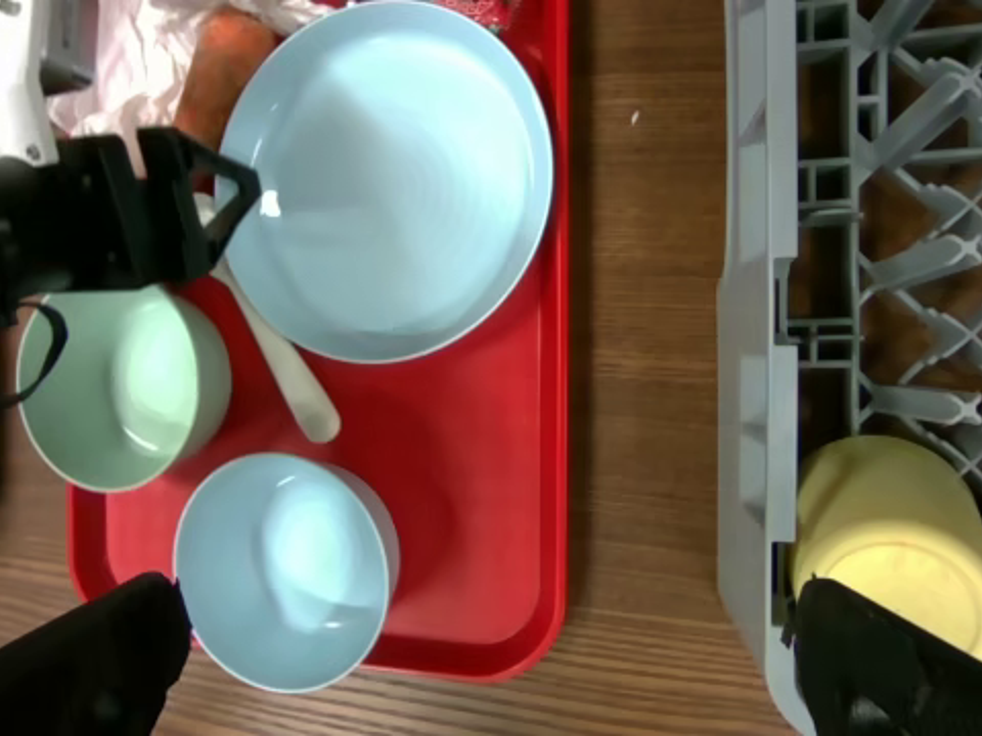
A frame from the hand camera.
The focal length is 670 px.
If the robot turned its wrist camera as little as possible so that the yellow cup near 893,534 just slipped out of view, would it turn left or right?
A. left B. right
A. left
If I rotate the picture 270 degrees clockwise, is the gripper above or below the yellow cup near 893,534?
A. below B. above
A. below
